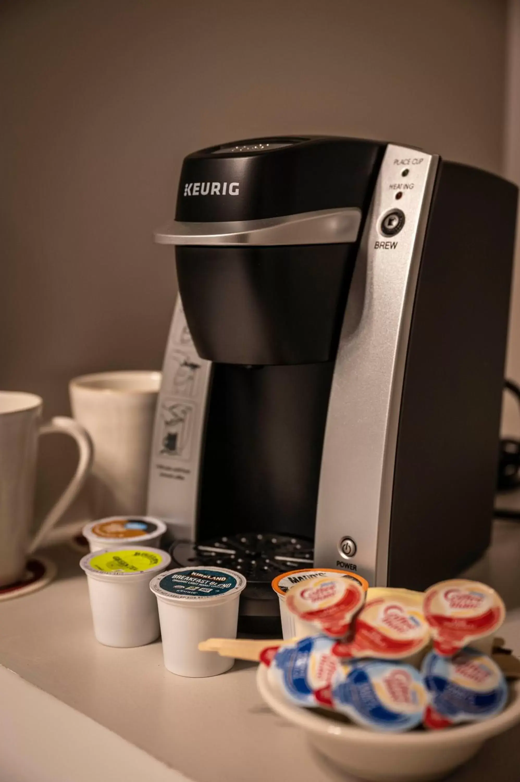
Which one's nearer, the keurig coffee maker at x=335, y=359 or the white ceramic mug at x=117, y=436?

keurig coffee maker

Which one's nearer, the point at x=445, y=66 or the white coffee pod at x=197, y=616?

white coffee pod at x=197, y=616

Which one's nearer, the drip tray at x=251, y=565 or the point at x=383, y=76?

drip tray at x=251, y=565

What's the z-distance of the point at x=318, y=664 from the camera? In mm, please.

535

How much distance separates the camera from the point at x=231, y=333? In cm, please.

65.1

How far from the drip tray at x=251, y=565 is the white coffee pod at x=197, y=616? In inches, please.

2.8

